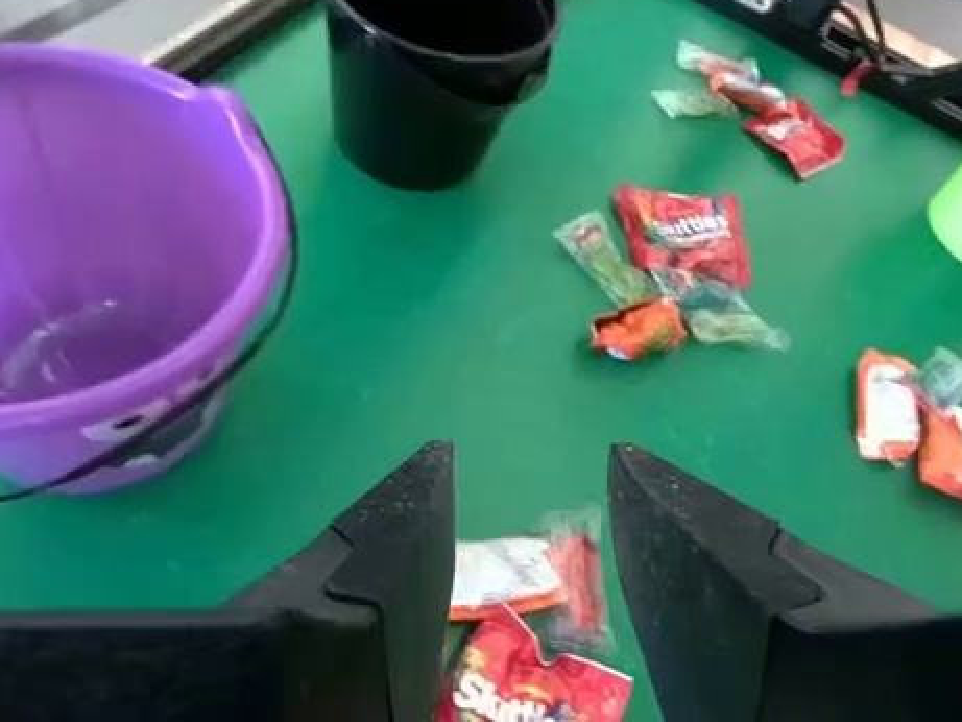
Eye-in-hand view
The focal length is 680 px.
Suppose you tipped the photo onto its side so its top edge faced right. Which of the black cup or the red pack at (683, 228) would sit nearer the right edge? the black cup
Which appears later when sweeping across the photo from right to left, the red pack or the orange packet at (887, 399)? the red pack
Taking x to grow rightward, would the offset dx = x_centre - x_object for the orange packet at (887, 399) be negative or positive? negative
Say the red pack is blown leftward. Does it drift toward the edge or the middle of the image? the middle
